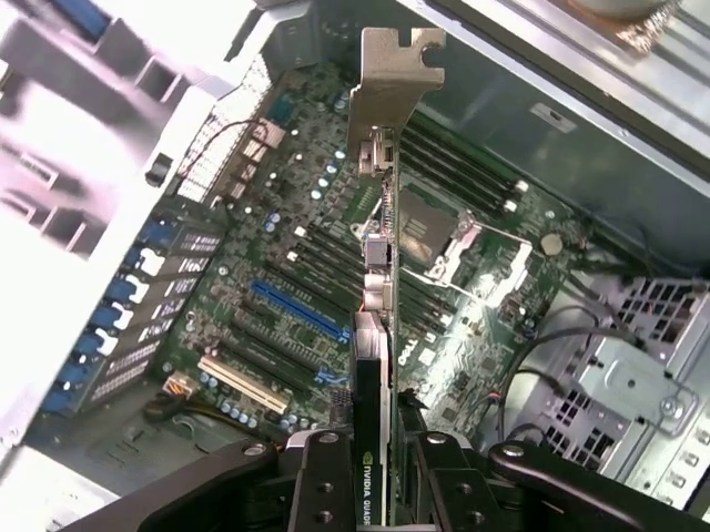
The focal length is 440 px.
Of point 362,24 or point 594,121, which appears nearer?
point 594,121

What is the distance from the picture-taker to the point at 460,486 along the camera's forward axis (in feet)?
0.273

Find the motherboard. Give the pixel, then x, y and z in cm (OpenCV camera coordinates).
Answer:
(298,254), at (-4.9, -1.5, 38.8)

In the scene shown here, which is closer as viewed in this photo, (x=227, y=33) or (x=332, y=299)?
(x=227, y=33)

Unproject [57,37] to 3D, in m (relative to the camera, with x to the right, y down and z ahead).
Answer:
(-0.271, -0.214, 0.394)

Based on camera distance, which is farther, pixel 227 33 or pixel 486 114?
pixel 486 114

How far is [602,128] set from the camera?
24.7 centimetres

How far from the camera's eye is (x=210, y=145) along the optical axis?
0.298 meters

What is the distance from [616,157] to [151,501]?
300 millimetres

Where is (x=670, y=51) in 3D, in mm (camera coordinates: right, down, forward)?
(311, -216, 425)

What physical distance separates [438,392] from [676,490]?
18.8 centimetres

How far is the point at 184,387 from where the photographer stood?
1.213 ft

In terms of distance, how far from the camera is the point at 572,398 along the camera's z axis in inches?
15.81

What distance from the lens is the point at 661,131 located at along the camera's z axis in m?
0.246

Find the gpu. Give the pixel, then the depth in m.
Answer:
(377, 333), 0.139 m

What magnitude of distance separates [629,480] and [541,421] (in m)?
0.097

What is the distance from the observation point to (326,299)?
1.264ft

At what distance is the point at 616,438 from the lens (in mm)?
330

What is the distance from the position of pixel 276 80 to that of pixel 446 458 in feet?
1.090
